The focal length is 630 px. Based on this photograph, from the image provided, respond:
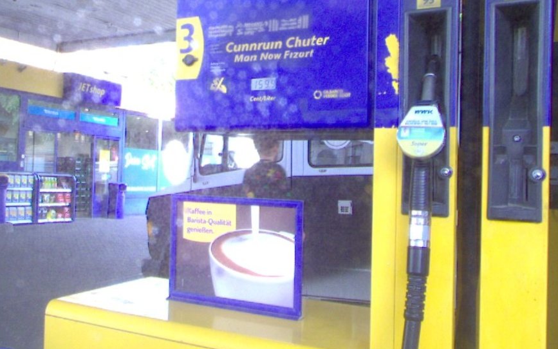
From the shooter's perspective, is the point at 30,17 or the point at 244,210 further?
the point at 30,17

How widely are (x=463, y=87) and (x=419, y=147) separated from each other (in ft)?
0.52

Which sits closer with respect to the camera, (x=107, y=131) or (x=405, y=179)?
(x=405, y=179)

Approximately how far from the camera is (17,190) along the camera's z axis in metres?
13.0

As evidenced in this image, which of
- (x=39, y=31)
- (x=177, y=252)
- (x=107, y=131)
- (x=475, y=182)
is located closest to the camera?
(x=475, y=182)

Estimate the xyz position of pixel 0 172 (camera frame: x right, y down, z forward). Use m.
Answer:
(-5.83, -0.04, 12.52)

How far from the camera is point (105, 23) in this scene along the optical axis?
1440cm

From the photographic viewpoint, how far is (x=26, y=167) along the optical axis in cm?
1402

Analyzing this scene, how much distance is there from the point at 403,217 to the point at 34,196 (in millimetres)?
10304

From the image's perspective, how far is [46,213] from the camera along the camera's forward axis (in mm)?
13735

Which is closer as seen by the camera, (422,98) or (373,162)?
(373,162)

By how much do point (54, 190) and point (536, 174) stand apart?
45.2ft

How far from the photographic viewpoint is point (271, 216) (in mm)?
4872

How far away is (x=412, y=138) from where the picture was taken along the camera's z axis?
1.24 meters

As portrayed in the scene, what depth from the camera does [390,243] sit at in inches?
213

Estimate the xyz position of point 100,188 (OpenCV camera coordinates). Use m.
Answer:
(-4.97, 0.38, 17.02)

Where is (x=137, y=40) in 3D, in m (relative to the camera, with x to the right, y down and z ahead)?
(-3.64, -3.31, 15.82)

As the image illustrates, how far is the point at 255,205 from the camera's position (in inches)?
193

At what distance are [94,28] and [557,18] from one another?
584 inches

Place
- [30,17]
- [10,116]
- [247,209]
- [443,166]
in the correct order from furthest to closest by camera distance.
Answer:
1. [10,116]
2. [30,17]
3. [247,209]
4. [443,166]

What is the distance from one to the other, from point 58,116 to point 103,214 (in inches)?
119

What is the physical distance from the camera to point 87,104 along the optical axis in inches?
616

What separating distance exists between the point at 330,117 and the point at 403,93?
23 centimetres
